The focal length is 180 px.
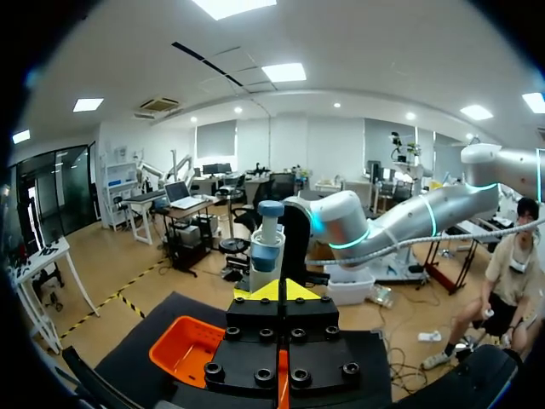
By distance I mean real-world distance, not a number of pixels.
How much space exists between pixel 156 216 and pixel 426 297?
207.61 inches

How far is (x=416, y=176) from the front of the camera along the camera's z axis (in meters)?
1.473

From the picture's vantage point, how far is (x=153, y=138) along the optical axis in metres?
3.859

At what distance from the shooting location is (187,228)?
2.292 m

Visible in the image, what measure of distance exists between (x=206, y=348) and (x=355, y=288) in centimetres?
129.4

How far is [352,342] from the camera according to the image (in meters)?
0.358

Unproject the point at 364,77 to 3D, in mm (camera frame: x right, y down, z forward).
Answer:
(1284, -2105, 1986)

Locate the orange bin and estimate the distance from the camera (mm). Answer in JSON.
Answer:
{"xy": [186, 351], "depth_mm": 309}

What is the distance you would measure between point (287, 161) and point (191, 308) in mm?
4678

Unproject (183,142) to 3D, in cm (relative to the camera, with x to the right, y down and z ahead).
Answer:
(-323.4, -233.8, 505.3)

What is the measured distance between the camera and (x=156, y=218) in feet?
11.657

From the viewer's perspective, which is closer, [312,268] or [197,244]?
[312,268]

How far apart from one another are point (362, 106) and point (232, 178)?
3.789 m

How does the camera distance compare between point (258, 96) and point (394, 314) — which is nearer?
point (394, 314)

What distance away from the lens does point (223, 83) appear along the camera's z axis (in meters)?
2.456

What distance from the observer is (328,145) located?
4.484 m

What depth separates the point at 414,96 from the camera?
206.2 cm

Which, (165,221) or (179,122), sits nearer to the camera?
(165,221)
